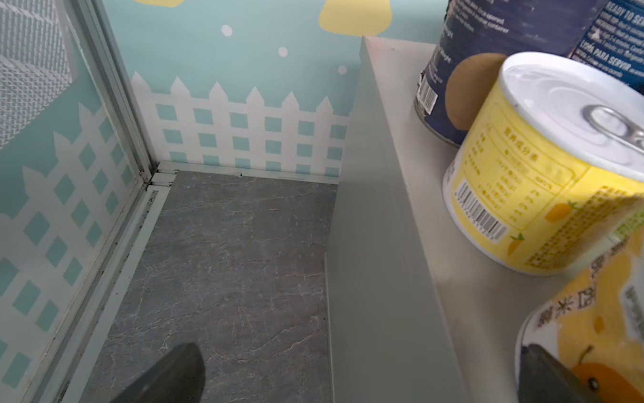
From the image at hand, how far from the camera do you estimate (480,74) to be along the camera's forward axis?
0.501 feet

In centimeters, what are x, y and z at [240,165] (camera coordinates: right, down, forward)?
(-15.9, -7.0, 66.1)

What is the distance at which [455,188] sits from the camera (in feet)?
0.489

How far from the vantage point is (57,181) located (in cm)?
45.8

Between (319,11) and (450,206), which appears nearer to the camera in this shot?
(450,206)

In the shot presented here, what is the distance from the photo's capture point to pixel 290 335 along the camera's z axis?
46.0 cm

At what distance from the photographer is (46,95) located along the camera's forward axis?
222 mm

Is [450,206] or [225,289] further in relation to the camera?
[225,289]

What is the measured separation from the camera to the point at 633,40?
0.146m

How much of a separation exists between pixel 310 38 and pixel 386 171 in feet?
1.164

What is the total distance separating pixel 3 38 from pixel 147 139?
1.524ft

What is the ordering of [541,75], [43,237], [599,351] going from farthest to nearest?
[43,237] > [541,75] > [599,351]

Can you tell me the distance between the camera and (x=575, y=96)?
12.0 centimetres

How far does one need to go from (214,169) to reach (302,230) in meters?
0.219

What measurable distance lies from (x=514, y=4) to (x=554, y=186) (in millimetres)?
80

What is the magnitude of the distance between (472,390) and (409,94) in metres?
0.172

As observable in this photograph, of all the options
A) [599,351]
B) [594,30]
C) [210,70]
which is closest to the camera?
[599,351]

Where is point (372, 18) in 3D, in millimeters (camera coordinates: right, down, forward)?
(76, -252, 451)

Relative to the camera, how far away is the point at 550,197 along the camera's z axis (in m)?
0.109

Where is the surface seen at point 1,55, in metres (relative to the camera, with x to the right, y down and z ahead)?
(-0.163, -0.070, 0.179)

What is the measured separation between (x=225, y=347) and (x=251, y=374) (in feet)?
0.159

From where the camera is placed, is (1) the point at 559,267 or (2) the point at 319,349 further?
(2) the point at 319,349

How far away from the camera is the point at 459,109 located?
17.0 cm
